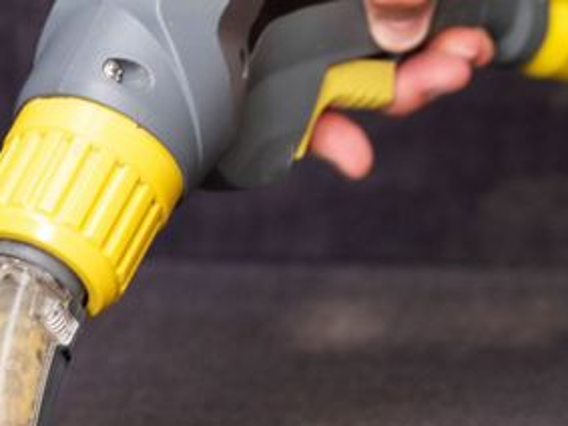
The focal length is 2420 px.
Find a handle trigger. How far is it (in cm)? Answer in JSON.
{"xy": [352, 93], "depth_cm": 82.6}
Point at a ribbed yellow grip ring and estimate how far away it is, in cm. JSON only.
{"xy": [79, 191], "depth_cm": 71.1}
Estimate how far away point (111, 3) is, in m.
0.727
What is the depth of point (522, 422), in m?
0.872
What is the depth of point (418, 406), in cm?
89.2
